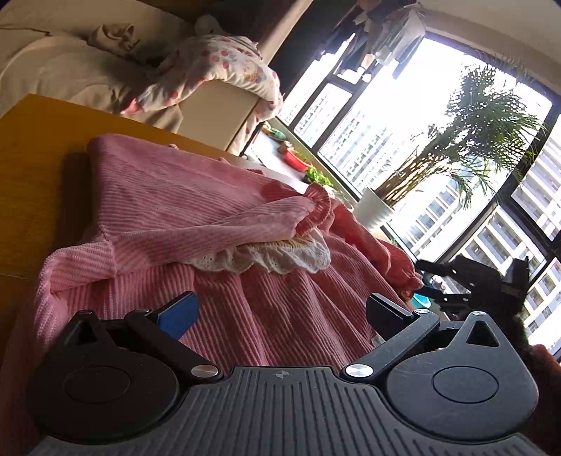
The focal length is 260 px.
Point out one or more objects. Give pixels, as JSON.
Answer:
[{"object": "yellow wooden table", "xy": [31, 157]}, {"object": "beige sofa", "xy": [70, 69]}, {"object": "white lace collar", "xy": [273, 256]}]

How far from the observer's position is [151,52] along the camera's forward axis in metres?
0.856

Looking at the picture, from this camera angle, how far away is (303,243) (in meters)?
0.254

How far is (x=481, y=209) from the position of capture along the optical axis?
1622 millimetres

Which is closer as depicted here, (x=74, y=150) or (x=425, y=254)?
(x=74, y=150)

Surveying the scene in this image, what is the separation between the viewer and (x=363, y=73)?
248.0 cm

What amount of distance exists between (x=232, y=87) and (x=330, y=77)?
116.61 inches

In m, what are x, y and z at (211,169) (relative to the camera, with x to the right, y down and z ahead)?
(-0.073, -0.065, 0.264)

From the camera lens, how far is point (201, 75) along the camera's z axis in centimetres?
58.8

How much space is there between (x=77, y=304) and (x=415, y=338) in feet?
0.487

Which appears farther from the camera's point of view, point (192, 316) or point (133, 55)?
point (133, 55)

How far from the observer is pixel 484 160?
4.960 feet

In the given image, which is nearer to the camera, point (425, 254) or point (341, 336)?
point (341, 336)

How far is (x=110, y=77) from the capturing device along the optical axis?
1.842 feet

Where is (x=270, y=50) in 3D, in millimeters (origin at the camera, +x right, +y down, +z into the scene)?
(-49, -787, 946)

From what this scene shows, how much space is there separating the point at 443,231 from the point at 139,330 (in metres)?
2.285

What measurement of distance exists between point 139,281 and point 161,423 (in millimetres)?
107

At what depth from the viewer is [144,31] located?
0.806 metres
